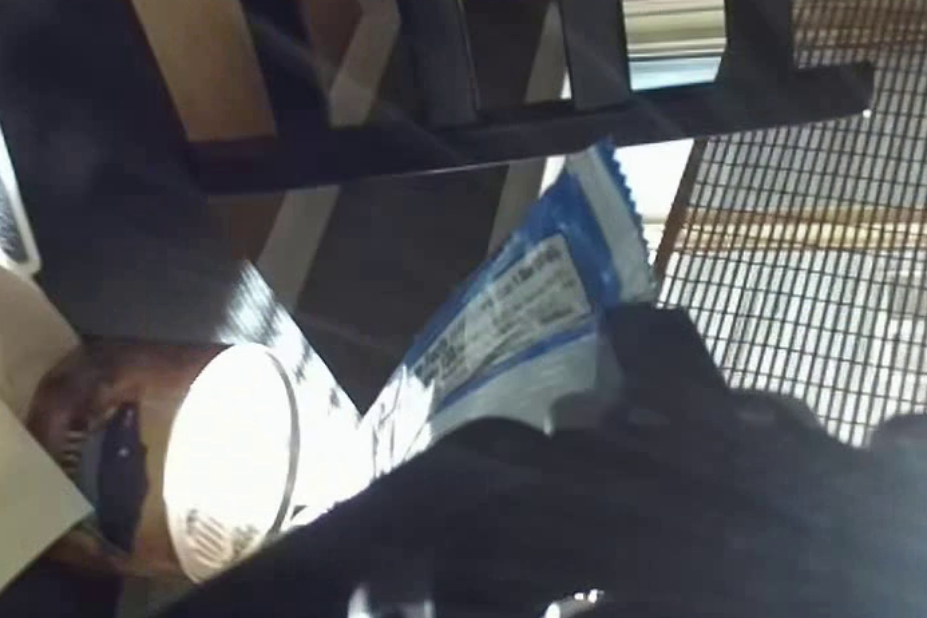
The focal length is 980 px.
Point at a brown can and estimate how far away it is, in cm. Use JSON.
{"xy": [166, 420], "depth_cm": 31.2}
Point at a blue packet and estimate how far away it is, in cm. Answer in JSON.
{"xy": [499, 357], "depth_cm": 17.8}
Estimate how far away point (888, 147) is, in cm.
167.3
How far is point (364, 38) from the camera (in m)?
2.092
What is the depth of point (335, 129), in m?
0.838
